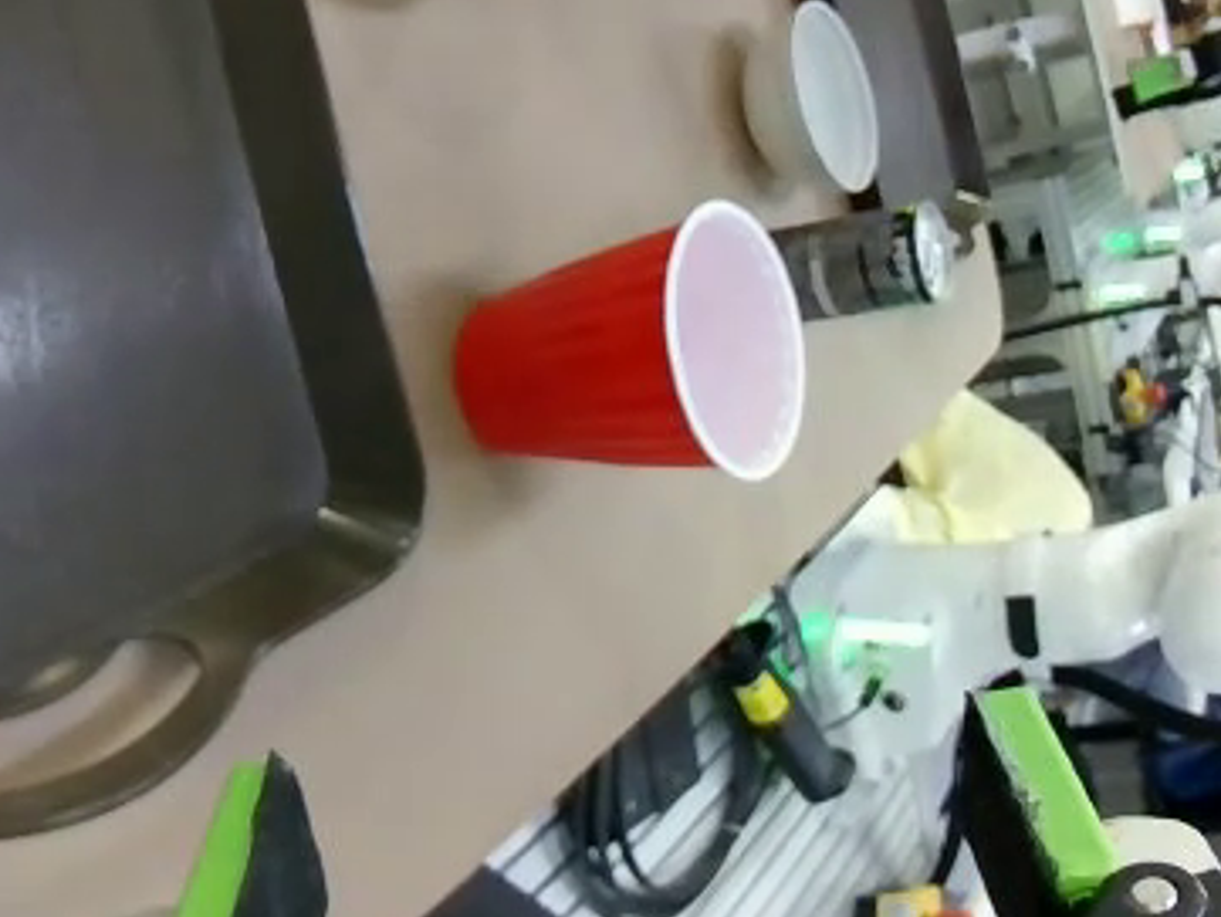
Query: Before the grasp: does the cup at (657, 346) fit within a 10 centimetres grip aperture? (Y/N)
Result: Y
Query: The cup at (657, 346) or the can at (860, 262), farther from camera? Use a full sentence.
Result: Of the cup at (657, 346) and the can at (860, 262), the more distant from the viewpoint is the can.
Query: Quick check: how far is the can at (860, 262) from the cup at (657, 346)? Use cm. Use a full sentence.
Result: Going straight from the can at (860, 262) to the cup at (657, 346) covers 23.6 centimetres.
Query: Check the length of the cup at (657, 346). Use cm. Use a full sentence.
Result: The overall length of the cup at (657, 346) works out to 12.5 centimetres.
